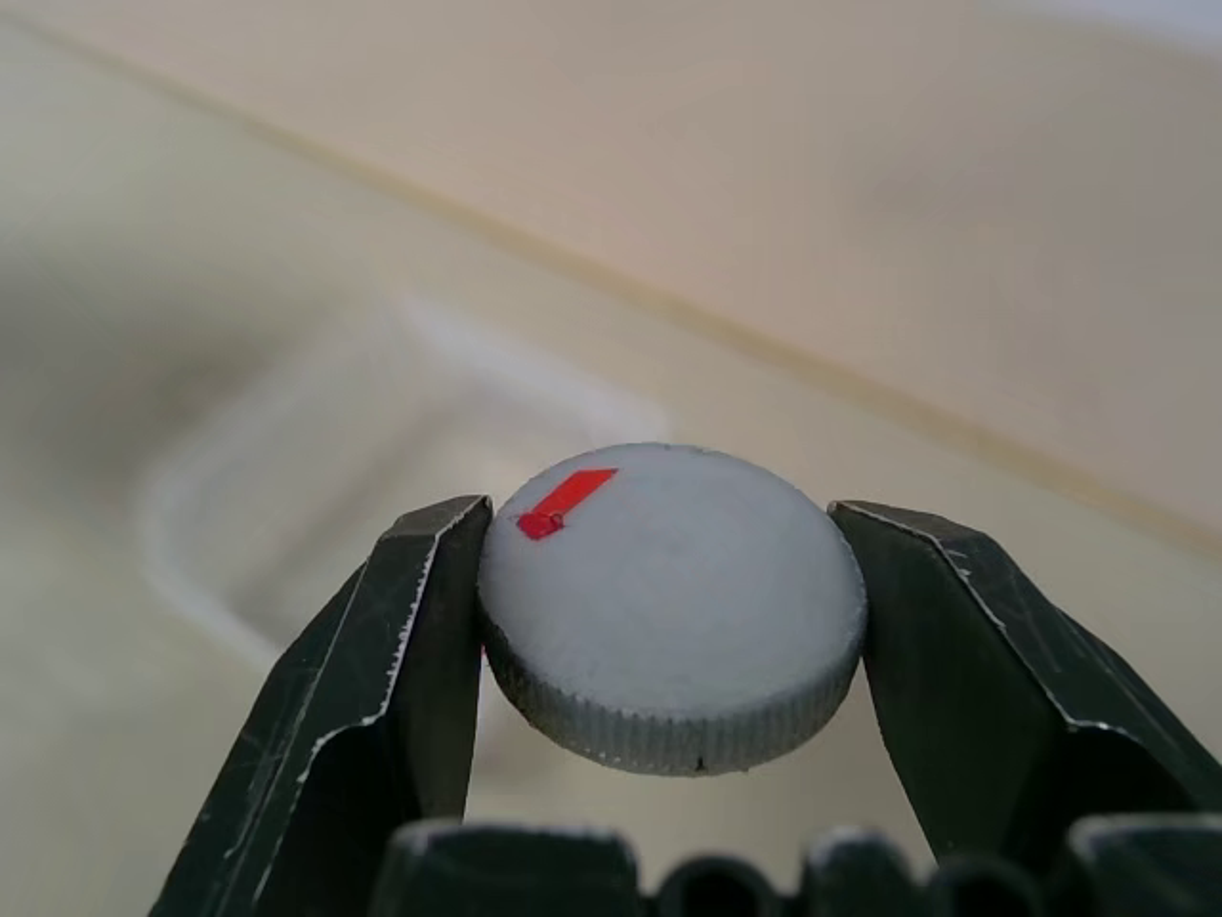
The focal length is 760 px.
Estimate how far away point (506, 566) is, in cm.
9.1
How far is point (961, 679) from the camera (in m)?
0.069
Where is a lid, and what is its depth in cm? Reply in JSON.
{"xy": [667, 602], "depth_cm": 8.3}
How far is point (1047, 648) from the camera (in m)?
0.063
